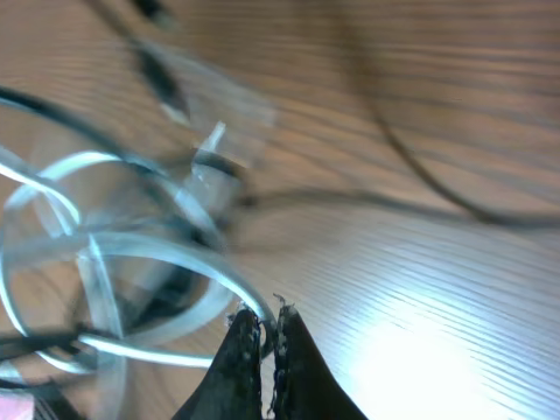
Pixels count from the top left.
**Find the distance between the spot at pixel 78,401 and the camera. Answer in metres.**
0.491 metres

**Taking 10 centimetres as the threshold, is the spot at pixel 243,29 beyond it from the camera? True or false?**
true

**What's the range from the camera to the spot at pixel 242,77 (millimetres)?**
291 millimetres

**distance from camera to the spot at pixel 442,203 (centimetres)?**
20.9 centimetres

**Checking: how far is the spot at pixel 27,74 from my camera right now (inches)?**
21.4 inches

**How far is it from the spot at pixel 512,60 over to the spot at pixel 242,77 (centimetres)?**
17.8 centimetres

